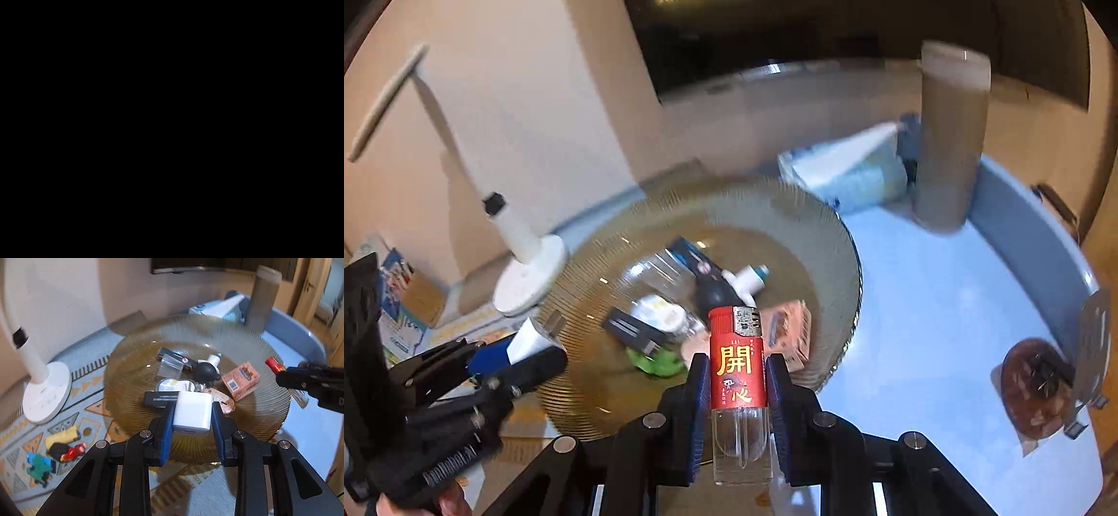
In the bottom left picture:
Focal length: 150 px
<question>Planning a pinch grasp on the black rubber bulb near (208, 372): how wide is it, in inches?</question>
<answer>1.9 in</answer>
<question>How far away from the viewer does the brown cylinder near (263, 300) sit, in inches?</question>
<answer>13.4 in</answer>
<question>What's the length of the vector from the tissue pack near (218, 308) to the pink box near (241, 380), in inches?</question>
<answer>8.3 in</answer>
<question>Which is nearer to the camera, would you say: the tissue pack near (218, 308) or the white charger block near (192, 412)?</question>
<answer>The white charger block</answer>
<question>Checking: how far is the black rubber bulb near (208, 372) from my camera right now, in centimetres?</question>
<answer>23.9 cm</answer>
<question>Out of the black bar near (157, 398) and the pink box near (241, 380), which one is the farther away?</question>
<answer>The pink box</answer>
